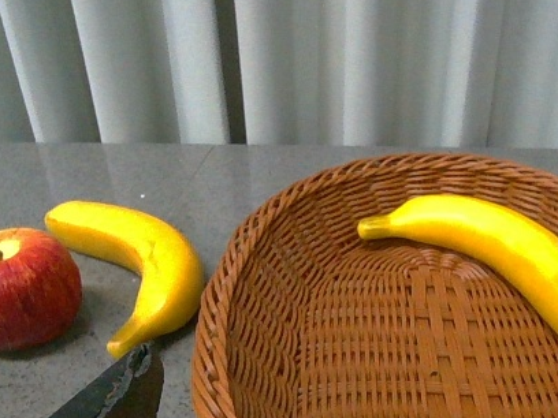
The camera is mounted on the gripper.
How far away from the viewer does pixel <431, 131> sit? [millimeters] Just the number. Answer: 639
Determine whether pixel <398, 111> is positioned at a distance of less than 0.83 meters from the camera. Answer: yes
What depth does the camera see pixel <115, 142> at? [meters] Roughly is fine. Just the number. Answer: 0.67
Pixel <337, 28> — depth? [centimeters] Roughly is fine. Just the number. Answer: 60
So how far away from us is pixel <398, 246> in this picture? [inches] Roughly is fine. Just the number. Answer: 16
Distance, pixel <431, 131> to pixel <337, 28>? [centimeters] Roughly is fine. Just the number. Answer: 16
